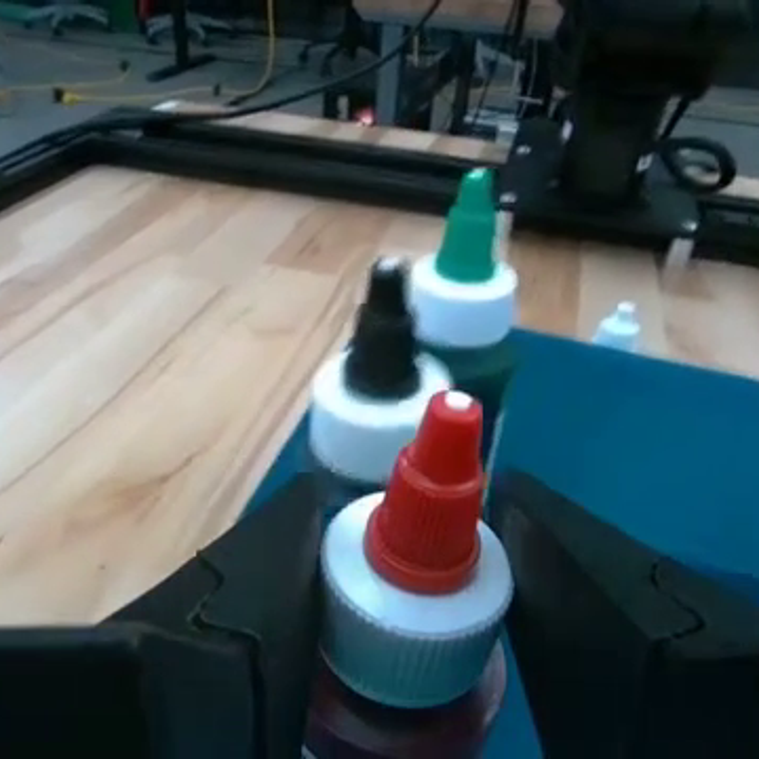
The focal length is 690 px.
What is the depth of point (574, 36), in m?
0.390
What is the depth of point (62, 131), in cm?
50.1
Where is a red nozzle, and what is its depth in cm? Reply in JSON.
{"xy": [424, 517], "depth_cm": 8.4}
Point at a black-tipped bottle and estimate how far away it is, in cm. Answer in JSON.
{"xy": [378, 380], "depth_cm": 12.6}
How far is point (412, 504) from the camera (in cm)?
8.4
